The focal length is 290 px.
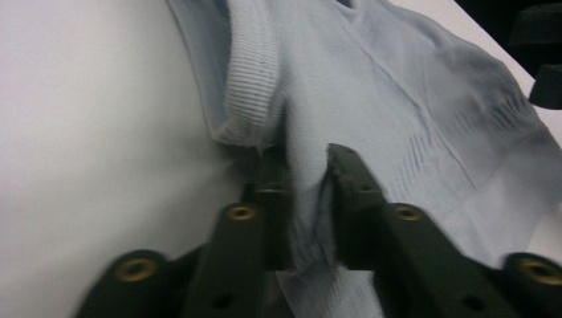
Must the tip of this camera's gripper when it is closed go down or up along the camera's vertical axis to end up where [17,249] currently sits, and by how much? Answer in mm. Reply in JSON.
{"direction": "down", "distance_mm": 22}

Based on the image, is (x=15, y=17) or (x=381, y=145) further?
(x=381, y=145)

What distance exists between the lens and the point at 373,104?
0.197 metres

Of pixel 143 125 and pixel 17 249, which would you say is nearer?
pixel 17 249

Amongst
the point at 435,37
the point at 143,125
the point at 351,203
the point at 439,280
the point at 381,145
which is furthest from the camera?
the point at 435,37

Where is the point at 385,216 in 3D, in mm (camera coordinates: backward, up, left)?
(-67, -13, -24)

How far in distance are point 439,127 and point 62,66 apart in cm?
23.2

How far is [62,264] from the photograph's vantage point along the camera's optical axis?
0.095 m

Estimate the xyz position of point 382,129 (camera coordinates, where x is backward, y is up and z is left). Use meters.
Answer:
(-0.190, 0.020, -0.067)

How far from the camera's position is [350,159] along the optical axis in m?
0.096

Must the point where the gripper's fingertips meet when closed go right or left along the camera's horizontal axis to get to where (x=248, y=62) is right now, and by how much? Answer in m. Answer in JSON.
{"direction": "left", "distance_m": 0.020}

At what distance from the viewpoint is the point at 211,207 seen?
0.411 feet

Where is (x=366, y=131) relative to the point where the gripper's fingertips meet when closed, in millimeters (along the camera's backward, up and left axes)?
(-69, 25, -44)

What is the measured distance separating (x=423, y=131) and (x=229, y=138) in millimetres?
145

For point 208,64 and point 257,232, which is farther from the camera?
point 208,64

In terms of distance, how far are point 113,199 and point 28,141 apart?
0.039 meters

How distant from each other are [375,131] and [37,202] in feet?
0.569

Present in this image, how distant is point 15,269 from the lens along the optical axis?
0.296 feet

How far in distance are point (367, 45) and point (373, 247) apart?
19.1 centimetres

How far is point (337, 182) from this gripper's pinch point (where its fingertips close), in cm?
2.8

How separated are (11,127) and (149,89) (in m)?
0.055

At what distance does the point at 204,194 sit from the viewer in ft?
0.416

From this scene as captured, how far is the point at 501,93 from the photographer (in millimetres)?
252

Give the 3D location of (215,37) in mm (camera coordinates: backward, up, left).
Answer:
(-153, 65, 35)

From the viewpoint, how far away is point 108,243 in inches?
4.08

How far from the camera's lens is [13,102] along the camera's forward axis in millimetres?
114

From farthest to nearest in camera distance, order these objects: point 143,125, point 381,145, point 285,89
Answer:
point 381,145 → point 143,125 → point 285,89
